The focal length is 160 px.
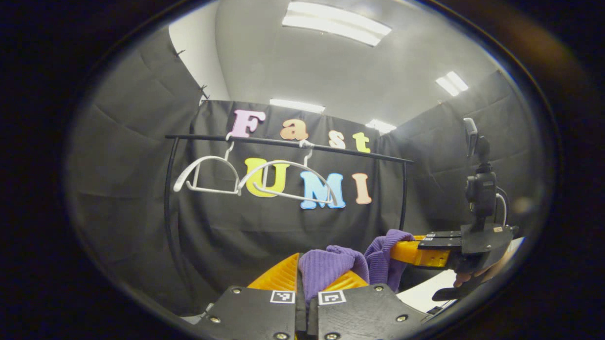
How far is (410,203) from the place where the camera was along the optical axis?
1170 mm

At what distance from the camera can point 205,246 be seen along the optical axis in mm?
777

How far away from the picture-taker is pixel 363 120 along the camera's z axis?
3.169 m

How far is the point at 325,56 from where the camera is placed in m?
1.567

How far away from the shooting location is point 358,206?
111.3 centimetres

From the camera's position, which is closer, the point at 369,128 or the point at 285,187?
the point at 285,187

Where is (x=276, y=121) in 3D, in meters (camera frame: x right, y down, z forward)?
(-0.231, -0.484, 1.295)

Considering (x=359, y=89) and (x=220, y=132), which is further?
(x=359, y=89)

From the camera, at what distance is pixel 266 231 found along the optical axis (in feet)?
2.974

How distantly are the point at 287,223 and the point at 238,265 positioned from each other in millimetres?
479

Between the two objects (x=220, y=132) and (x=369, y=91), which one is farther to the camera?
(x=369, y=91)

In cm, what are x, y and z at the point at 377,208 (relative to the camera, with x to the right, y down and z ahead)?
(61.2, 35.5, 114.0)

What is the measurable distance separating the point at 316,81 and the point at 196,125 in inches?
77.90

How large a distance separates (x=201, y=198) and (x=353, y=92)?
275.0 centimetres

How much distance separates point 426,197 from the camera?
1.027 meters

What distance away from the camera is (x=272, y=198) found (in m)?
1.011

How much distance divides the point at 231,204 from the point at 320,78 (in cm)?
233.6

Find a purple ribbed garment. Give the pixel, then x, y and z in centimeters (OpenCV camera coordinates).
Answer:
(333, 267), at (2.3, 8.3, 9.4)
